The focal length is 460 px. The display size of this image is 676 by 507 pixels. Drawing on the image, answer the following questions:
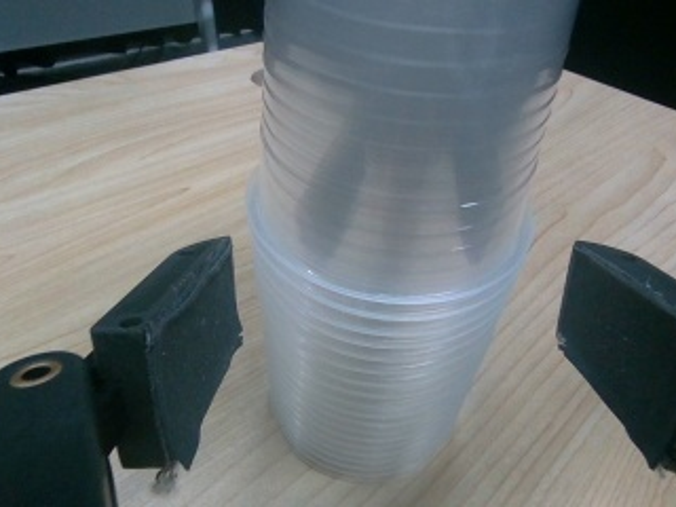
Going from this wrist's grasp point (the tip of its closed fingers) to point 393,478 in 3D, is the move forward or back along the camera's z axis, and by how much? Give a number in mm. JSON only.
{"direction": "forward", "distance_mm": 40}

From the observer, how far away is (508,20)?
69mm

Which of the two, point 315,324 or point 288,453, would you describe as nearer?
point 315,324

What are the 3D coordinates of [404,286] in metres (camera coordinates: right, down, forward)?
(0.013, 0.007, 0.092)

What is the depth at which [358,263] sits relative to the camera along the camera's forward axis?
0.300ft

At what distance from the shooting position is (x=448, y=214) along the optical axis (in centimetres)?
8.4

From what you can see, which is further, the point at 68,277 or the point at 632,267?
the point at 68,277

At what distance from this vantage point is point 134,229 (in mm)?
244

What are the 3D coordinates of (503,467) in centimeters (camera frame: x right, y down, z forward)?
(5.8, 7.5, 15.7)

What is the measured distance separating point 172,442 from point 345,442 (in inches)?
3.07

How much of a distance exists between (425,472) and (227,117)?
0.280 m

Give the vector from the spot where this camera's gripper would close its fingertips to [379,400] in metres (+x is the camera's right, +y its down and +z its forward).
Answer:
(-0.004, 0.031, 0.006)

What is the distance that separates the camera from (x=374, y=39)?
0.070 m

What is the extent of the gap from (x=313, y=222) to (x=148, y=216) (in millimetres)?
189

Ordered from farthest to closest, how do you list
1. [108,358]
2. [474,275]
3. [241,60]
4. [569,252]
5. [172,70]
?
[241,60] > [172,70] > [569,252] > [474,275] > [108,358]

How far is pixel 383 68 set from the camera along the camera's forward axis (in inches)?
2.82

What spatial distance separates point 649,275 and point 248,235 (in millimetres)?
195

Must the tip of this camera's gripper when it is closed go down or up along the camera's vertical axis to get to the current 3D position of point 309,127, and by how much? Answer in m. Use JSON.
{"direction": "up", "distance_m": 0.030}

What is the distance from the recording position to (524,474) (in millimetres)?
155

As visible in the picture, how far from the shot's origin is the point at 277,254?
0.336 ft

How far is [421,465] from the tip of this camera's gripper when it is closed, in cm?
8.0

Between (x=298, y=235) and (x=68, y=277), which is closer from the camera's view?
(x=298, y=235)

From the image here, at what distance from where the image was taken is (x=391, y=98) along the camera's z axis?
7.4 centimetres

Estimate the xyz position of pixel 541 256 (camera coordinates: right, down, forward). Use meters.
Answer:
(0.109, 0.002, 0.240)

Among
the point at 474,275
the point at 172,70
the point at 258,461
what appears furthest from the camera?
the point at 172,70

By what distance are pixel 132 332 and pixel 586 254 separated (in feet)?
0.269

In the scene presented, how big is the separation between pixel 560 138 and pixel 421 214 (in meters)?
0.311
